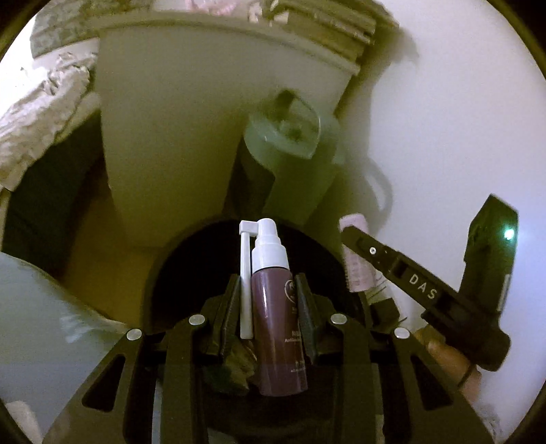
From the camera, how far is pixel (237, 115)? Answer: From where the picture was taken, pixel (237, 115) is about 42.1cm away.
Is pixel (179, 334) further back in the scene than pixel (291, 214)? Answer: No
Tell me which of pixel (243, 108) and pixel (406, 276) sits nearer to the lens. Answer: Of pixel (243, 108) and pixel (406, 276), nearest the camera position is pixel (406, 276).
How far from the camera would you say pixel (368, 166) is? Answer: The range from the camera to pixel (368, 166) is 42.9cm.
Determine whether pixel (119, 198) is located at a distance greater than 100cm from the camera. Answer: No
